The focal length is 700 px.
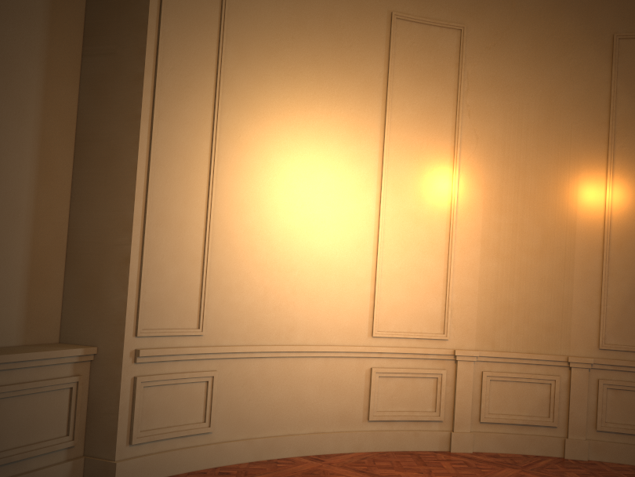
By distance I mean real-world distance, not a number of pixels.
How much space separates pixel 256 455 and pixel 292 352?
829 millimetres

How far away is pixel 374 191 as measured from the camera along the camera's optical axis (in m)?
5.95

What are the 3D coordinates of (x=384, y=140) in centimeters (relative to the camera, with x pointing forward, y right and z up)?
(598, 58, 84)

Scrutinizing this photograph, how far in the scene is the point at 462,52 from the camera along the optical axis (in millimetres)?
6183

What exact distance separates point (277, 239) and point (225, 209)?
52 cm

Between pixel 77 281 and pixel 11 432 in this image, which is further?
pixel 77 281

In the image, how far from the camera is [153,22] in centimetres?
479

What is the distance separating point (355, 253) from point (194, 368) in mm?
1655

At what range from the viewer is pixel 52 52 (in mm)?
4740

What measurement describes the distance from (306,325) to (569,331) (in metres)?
2.34

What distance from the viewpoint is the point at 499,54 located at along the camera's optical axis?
622 cm

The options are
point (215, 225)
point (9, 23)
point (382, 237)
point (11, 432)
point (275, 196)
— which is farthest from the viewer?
point (382, 237)

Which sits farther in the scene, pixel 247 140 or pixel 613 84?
pixel 613 84

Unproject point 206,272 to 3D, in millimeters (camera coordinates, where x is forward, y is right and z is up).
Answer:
(5120, -798, -249)

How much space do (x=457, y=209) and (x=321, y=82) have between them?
161 cm

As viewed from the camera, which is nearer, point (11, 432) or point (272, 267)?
point (11, 432)

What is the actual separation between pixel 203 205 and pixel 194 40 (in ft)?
3.84

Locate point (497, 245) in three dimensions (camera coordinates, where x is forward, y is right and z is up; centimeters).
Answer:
(610, 161, -7)

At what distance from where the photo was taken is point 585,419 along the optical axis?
19.2 feet

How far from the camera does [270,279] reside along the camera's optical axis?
5.50 m

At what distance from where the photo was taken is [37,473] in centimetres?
429

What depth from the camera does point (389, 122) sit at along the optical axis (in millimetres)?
6007

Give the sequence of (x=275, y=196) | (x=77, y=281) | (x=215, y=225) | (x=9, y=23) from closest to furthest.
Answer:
(x=9, y=23)
(x=77, y=281)
(x=215, y=225)
(x=275, y=196)
